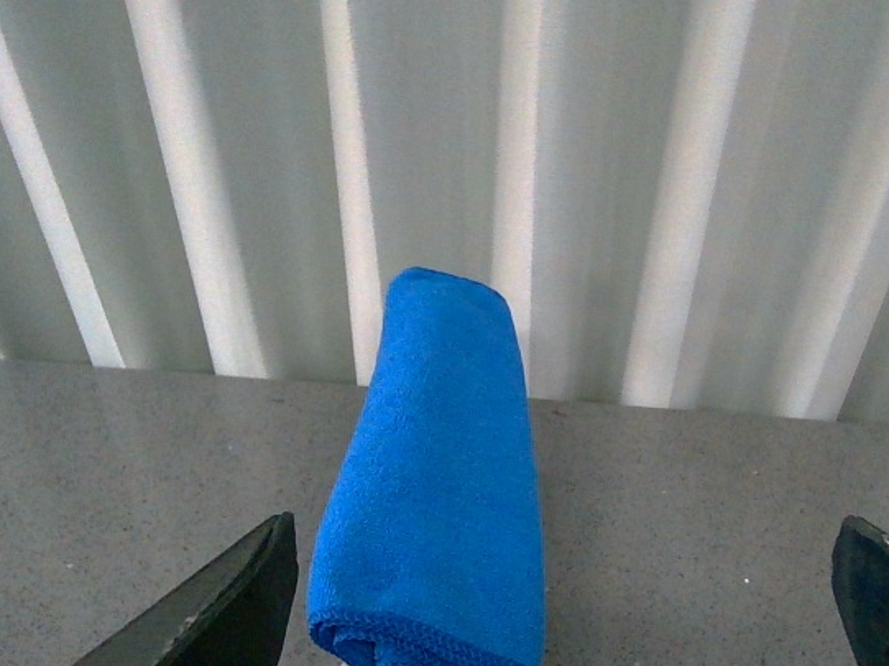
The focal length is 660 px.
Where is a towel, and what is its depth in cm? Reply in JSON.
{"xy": [424, 599], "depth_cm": 26.6}
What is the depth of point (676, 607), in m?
0.45
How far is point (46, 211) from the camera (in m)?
0.60
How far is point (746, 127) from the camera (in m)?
0.53
